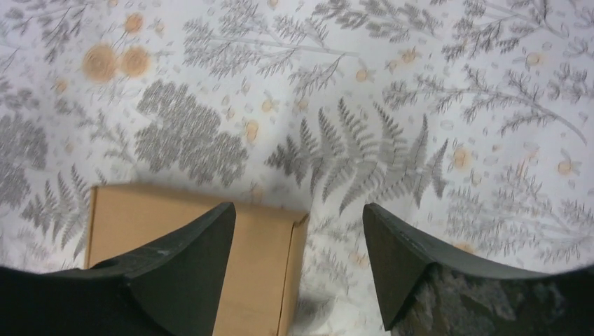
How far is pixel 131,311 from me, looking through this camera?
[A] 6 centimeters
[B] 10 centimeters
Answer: A
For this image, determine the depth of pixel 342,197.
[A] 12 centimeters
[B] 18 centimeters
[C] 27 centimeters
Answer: C
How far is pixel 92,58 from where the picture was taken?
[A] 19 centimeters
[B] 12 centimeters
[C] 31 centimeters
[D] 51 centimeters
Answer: C
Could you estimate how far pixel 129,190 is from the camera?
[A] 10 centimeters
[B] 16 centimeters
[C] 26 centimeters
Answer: C
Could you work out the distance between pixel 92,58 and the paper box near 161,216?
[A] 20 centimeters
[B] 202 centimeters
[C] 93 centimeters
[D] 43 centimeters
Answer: A
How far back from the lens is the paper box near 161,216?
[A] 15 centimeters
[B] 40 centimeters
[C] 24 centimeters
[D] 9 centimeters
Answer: C
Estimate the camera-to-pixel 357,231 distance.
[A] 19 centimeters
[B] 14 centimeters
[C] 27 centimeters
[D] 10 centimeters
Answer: C
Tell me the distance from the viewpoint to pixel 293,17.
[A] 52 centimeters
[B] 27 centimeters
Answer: B
